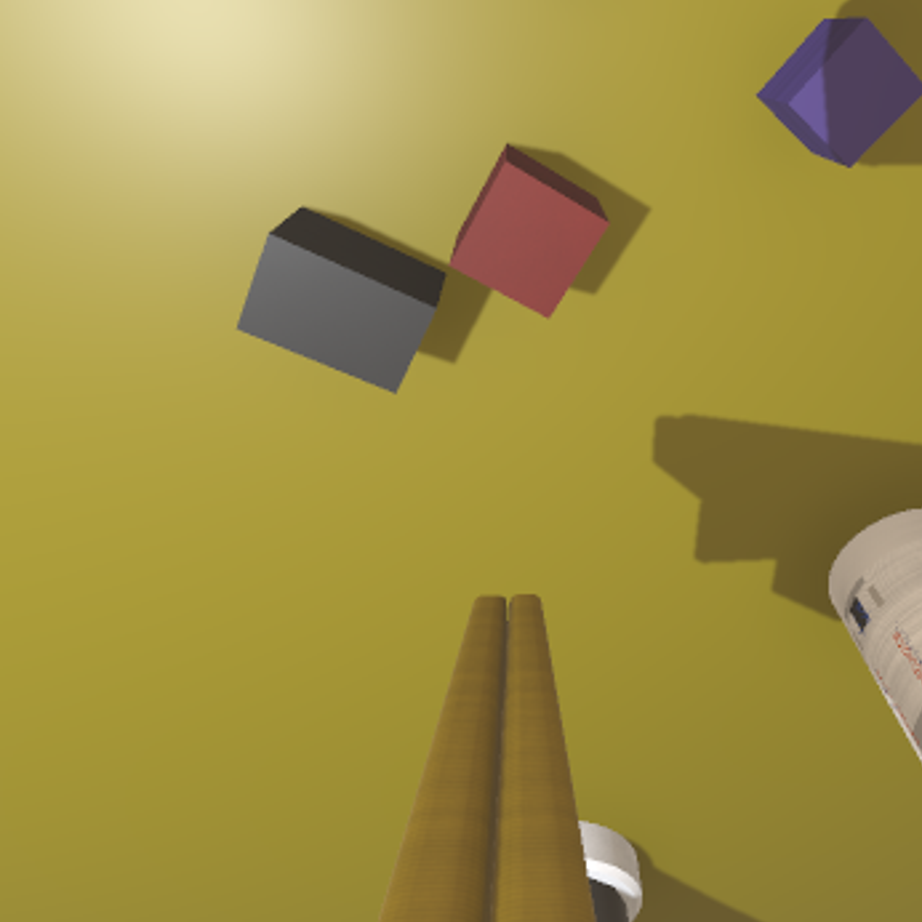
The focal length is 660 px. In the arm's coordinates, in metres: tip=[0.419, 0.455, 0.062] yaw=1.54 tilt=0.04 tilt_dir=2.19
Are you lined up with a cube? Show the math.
Cube: at (528, 233)
Where the gripper would land: (511, 387)
Error right in the picture ≈ 0.008 m
Error up in the picture ≈ 0.059 m
Picture right, in the arm's axes = (cos(yaw), sin(yaw)) = (cos(1.54), sin(1.54)) = (0.031, 1.000)
Picture up, in the arm's axes = (-sin(yaw), cos(yaw)) = (-1.000, 0.031)
Move = error right · picture right + error up · picture up = 0.008 · (0.031, 1.000) + 0.059 · (-1.000, 0.031) = (-0.059, 0.010) m
Goal = tip + move = (0.419, 0.455) + (-0.059, 0.010) = (0.360, 0.465) m
Distance to move = √((-0.059)² + 0.010²) = 0.060 m
Lined up (within 0.02 m)? 0.060 ≥ 0.02, so no
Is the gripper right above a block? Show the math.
Block: at (342, 299)
Where the gripper would land: (511, 387)
Error right in the picture ≈ -0.041 m
Error up in the picture ≈ 0.044 m
Picture right, in the arm's axes = (cos(yaw), sin(yaw)) = (cos(1.54), sin(1.54)) = (0.031, 1.000)
Picture up, in the arm's axes = (-sin(yaw), cos(yaw)) = (-1.000, 0.031)
Move = error right · picture right + error up · picture up = -0.041 · (0.031, 1.000) + 0.044 · (-1.000, 0.031) = (-0.045, -0.040) m
Goal = tip + move = (0.419, 0.455) + (-0.045, -0.040) = (0.374, 0.415) m
Distance to move = √((-0.045)² + (-0.040)²) = 0.060 m
Lined up (within 0.02 m)? 0.060 ≥ 0.02, so no
